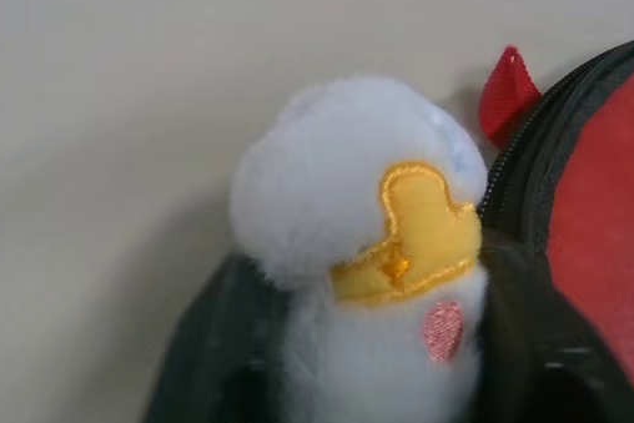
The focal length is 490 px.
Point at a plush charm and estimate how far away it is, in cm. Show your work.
Pixel: (358, 191)
Endpoints: (263, 271), (484, 271)
Span in the image = 484 − 263 = 221 px
Real span ≈ 3.4 cm
Distance = focal length × real span / span in the image = 490 × 3.4 / 221 = 7.5 cm
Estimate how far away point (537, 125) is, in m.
0.120
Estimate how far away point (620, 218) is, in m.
0.119
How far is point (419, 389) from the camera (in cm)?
6.8
